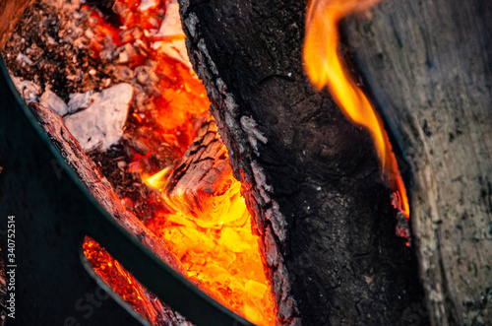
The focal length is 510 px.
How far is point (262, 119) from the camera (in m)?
0.338
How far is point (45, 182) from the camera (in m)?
0.310
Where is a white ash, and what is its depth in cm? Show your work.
Position in the image: (101, 118)
Edge pixels: (80, 143), (131, 86)
Apparent span = √((131 − 80)² + (143 − 86)²) = 76 px
Real span ≈ 7.4 cm
Distance = focal length × real span / apparent span = 510 × 7.4 / 76 = 49.7 cm
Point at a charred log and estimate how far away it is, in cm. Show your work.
Position in the image: (199, 170)
Edge pixels: (180, 210), (215, 121)
Apparent span = √((215 − 180)² + (210 − 121)²) = 96 px
Real span ≈ 8.0 cm
Distance = focal length × real span / apparent span = 510 × 8.0 / 96 = 42.5 cm
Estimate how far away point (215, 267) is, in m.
0.443
